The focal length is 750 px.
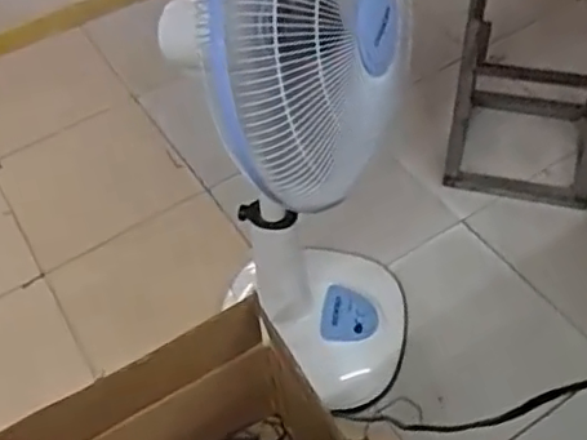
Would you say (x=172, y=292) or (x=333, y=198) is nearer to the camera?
(x=333, y=198)

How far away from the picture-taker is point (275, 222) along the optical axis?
120.0cm

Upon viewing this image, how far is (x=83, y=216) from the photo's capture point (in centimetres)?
178.9

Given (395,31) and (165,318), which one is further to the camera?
(165,318)

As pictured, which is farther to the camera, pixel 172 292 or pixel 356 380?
pixel 172 292

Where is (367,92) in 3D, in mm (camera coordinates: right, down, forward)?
(84, -147, 850)

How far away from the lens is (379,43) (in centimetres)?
84.8

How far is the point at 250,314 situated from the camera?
1.125 metres

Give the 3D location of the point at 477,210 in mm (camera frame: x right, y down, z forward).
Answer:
(399, -22, 1640)

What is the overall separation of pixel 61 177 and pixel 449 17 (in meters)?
1.059

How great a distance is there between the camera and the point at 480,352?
1.488 meters

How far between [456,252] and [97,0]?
135.0 cm

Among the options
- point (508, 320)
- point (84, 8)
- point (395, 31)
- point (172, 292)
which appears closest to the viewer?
point (395, 31)

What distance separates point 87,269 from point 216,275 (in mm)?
287

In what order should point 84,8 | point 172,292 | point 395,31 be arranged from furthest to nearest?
point 84,8 > point 172,292 > point 395,31

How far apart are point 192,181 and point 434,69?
732mm

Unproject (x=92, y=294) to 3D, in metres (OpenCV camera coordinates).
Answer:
(-0.440, 0.162, 1.637)

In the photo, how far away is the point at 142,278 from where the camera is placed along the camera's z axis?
64.65 inches

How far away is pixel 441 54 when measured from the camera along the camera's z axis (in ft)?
6.409

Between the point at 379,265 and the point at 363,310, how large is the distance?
0.124 metres

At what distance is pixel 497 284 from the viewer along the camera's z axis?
1.460 m

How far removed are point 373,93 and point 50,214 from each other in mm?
1183

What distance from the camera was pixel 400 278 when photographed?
153.7 cm
